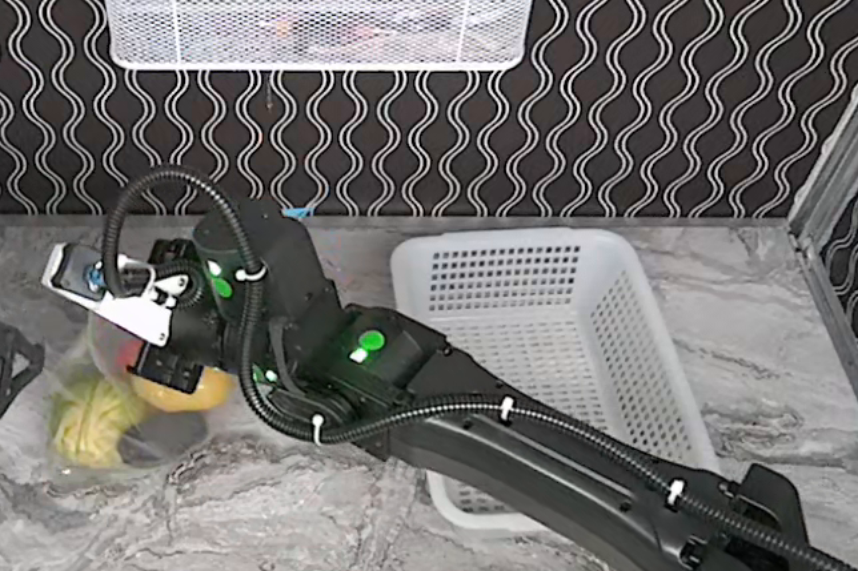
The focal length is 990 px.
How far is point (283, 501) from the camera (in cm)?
99.3
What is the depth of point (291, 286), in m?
0.587
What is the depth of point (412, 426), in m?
0.562
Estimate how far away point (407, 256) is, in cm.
105.7
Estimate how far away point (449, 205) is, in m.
1.256
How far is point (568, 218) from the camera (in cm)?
127.7
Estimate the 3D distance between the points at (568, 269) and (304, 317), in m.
0.588
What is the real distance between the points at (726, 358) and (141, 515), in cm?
65.8
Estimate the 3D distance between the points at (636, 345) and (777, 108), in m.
0.355
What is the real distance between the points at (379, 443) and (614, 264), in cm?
60.0
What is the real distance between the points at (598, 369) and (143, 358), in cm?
59.5
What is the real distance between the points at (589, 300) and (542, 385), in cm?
12.1
